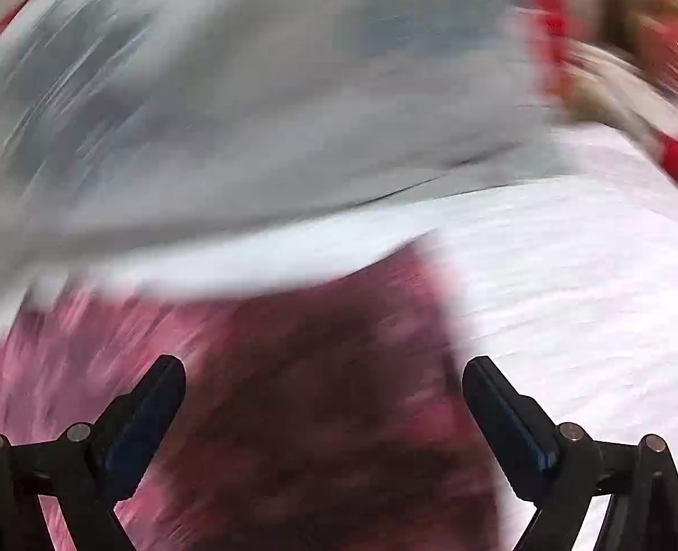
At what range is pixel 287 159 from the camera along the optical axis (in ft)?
0.642

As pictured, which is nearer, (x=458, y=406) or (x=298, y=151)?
(x=458, y=406)

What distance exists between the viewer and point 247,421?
14.2 cm

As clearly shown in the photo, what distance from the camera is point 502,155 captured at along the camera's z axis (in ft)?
0.705

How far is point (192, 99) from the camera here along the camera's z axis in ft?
0.550

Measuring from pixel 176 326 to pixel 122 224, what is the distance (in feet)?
0.285

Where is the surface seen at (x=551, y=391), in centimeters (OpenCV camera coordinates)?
(9.9, 5.5, 13.4)

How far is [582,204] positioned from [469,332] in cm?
13.3

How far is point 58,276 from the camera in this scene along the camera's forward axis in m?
0.229

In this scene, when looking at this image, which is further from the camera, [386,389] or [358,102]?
[358,102]

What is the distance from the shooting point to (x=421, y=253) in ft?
0.653

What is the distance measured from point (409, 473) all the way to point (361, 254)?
0.126 meters

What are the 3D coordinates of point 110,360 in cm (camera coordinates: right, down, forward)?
(-13.1, 5.1, 16.7)

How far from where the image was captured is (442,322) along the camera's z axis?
0.157 meters

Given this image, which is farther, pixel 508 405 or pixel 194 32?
pixel 194 32

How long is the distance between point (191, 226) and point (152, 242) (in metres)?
0.036

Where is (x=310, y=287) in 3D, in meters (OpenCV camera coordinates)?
(-0.016, 0.006, 0.193)

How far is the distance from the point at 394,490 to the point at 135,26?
269mm

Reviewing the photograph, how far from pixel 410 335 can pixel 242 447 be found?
9.0cm

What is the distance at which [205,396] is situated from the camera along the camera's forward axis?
0.498ft

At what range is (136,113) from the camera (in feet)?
0.546

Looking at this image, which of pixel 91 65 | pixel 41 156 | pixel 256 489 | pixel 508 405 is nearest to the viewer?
pixel 508 405

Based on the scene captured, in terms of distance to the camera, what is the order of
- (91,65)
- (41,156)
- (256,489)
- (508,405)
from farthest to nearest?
1. (41,156)
2. (91,65)
3. (256,489)
4. (508,405)
